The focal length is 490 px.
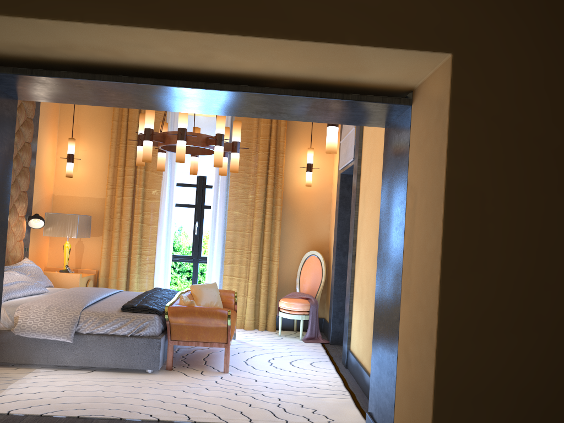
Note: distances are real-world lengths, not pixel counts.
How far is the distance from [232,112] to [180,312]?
214 centimetres

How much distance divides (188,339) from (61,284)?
243 cm

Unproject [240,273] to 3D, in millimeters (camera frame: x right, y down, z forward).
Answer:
(-576, 717, 6770)

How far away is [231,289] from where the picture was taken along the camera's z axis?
22.2 feet

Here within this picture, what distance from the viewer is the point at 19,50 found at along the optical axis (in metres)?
2.52

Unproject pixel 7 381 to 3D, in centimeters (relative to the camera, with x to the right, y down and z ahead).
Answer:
(-222, 129, 396)

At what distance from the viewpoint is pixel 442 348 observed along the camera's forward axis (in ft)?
7.09

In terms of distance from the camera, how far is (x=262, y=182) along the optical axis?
22.1 ft

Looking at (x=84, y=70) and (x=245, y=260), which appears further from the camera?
(x=245, y=260)

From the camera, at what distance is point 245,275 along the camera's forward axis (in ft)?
22.2

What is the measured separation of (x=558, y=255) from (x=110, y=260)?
569 cm

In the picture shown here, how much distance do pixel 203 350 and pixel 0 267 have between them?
2701 mm

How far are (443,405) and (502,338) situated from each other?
40 cm

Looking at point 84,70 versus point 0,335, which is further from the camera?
point 0,335

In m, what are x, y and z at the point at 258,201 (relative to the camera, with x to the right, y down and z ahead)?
(-0.33, -0.28, 6.72)

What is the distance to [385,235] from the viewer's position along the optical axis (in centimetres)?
313

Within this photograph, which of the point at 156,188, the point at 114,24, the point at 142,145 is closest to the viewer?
the point at 114,24

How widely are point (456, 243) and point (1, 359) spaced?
4.05 m

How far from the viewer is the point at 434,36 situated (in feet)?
7.19

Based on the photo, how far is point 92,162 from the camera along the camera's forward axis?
683cm

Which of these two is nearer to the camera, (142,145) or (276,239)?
(142,145)

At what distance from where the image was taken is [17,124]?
18.0 feet

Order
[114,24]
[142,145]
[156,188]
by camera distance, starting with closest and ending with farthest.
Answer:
1. [114,24]
2. [142,145]
3. [156,188]
